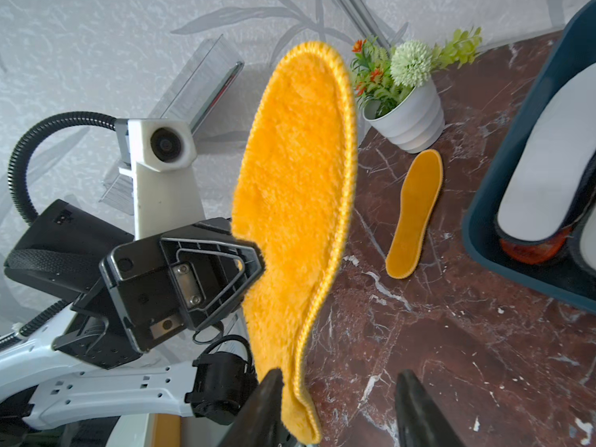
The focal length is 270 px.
### In the gripper's frame of reference, is the white insole near 582,112 up or down from the jaws' axis, and how much, in cm?
up by 6.2 centimetres

### In the wrist view, how should the gripper be shifted to sit in line with the marble, in cm?
right by 19.5 centimetres, down by 14.5 centimetres

### Sideways, where's the fuzzy yellow insole near 423,180 compared to the fingertips, in cm?
right by 15.0 centimetres

### What's the left-right separation from the fingertips to the white insole near 582,112, in cm?
right by 26.6 centimetres

### Would the hand remain short of the marble following a 23 centimetres forward move along its axis? Yes or no?
no

### Along the direction of approach, how far does the fuzzy yellow insole near 423,180 lie ahead of the tips, in cm?
approximately 39.8 centimetres

